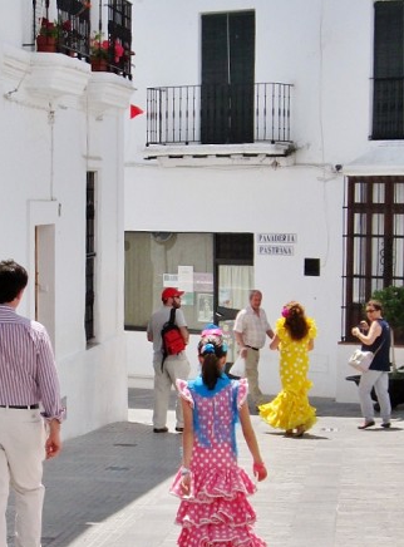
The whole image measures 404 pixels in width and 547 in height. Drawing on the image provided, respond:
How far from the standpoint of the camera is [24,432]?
8.44 m

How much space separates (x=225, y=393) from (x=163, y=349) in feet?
31.3

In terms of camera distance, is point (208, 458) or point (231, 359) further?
point (231, 359)

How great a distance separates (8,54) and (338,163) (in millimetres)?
11764

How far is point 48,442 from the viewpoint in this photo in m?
8.53

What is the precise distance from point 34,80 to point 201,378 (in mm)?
6829

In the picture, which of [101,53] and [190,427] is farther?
[101,53]

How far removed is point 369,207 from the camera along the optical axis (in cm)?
2513

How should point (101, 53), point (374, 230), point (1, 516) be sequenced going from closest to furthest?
1. point (1, 516)
2. point (101, 53)
3. point (374, 230)

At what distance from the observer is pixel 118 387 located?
19952mm

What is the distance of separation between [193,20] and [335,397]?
666 cm

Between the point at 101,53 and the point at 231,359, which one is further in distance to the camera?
the point at 231,359

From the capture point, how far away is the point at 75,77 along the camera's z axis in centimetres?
1559

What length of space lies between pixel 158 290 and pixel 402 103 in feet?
16.6

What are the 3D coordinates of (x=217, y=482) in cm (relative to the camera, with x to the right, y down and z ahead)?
(8, 111, 866)

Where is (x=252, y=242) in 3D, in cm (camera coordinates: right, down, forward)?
(82, -49, 2632)

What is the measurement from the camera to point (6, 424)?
27.6ft

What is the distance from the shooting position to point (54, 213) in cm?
1669

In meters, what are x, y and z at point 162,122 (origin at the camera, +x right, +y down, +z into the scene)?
(-0.65, -2.49, 26.93)

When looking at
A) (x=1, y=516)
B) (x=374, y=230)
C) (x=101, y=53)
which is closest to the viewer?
(x=1, y=516)

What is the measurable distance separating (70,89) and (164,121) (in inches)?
446

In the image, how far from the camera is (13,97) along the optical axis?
48.5 ft

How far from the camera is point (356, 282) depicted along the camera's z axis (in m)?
25.1
